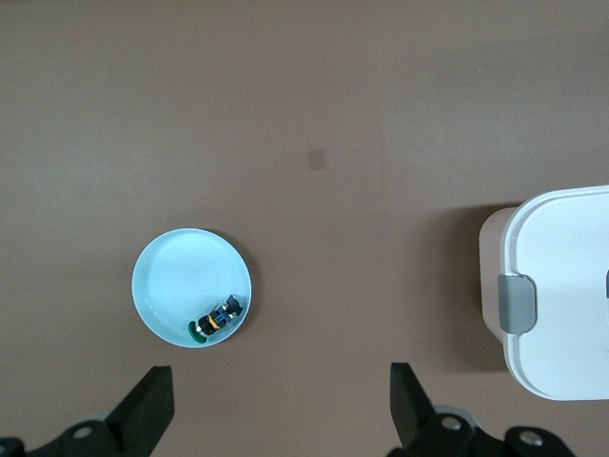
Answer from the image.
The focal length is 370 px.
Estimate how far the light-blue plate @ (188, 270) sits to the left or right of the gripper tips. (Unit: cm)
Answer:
left 17.5 cm
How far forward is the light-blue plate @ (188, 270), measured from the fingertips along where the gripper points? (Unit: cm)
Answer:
40.7 cm
